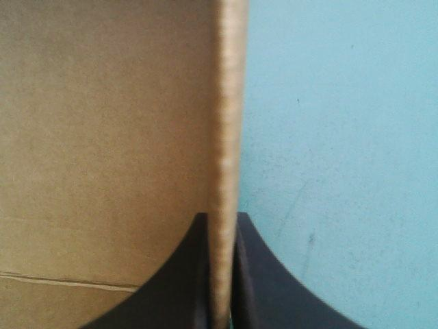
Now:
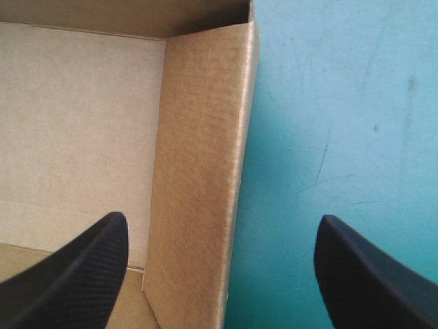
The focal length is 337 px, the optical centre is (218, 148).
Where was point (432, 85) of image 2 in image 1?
[324, 244]
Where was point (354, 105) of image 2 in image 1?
[271, 244]
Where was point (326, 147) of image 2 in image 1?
hidden
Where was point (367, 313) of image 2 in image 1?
on the gripper
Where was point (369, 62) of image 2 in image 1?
[286, 217]
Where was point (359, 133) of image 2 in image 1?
hidden
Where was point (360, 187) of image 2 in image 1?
hidden
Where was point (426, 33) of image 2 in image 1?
[324, 208]
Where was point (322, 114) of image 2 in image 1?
hidden
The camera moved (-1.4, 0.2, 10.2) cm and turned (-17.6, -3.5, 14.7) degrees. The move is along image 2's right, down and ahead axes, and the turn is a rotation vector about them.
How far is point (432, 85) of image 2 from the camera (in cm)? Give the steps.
Match in image 1: (324, 244)
Lens distortion: small
With the camera's turn undone = (324, 244) rotated by (17.6, 3.5, -14.7) degrees = (352, 108)
Parallax in x = 352 - 432 = -80 px
Pixels from centre = 352 - 218 = 134 px
Depth = (focal length * move right - pixels from centre * move ahead) / parallax = (337 * (-1.4) - 134 * 10.2) / (-80) = (-471.8 - 1366.8) / (-80) = -1838.6 / (-80) = 23.0 cm
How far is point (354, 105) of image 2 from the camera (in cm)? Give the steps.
Match in image 1: (271, 244)
Lens distortion: small
With the camera's turn undone = (271, 244) rotated by (17.6, 3.5, -14.7) degrees = (299, 121)
Parallax in x = 299 - 354 = -55 px
Pixels from centre = 299 - 218 = 81 px
Depth = (focal length * move right - pixels from centre * move ahead) / parallax = (337 * (-1.4) - 81 * 10.2) / (-55) = (-471.8 - 826.2) / (-55) = -1298 / (-55) = 23.6 cm
